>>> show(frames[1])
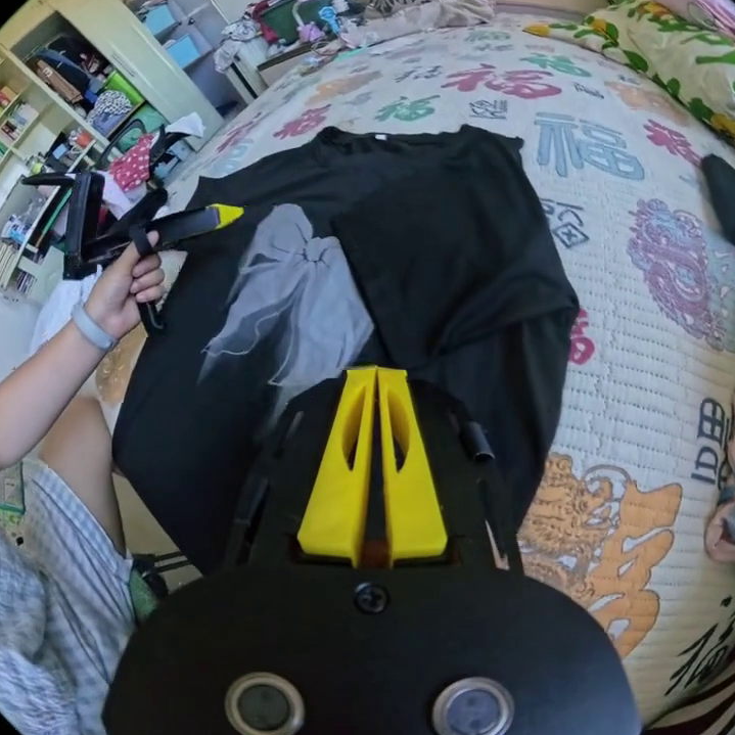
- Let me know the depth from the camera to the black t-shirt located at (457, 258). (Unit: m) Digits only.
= 0.206
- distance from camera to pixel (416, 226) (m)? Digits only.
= 0.230
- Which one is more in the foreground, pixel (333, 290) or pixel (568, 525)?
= pixel (568, 525)
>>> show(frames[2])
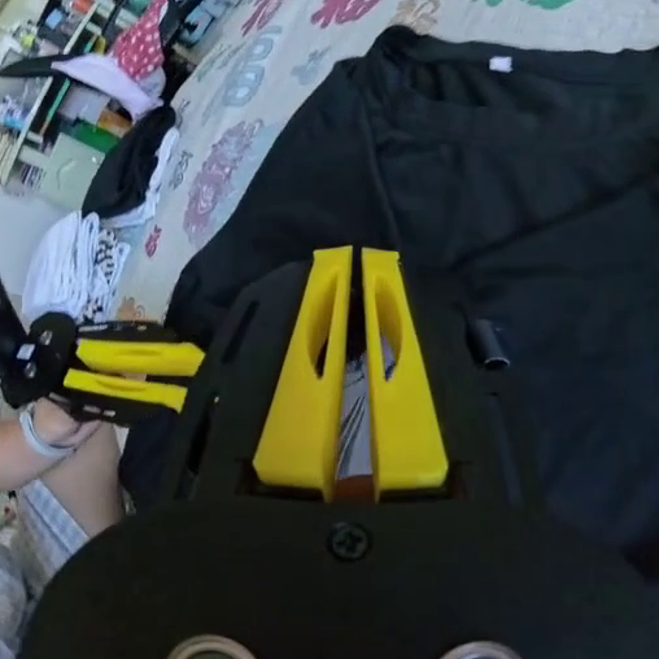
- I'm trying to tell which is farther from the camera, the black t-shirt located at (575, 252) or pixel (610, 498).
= black t-shirt located at (575, 252)
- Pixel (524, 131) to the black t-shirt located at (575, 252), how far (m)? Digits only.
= 0.068
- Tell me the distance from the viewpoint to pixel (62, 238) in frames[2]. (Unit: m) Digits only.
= 0.508
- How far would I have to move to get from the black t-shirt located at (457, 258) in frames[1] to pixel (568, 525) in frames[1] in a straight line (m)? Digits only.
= 0.201
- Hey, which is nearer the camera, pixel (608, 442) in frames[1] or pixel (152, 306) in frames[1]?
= pixel (608, 442) in frames[1]
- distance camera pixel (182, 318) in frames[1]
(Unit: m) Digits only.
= 0.313
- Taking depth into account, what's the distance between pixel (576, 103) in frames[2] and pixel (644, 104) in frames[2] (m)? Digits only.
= 0.035
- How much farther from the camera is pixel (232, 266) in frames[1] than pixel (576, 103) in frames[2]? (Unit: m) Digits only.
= 0.180
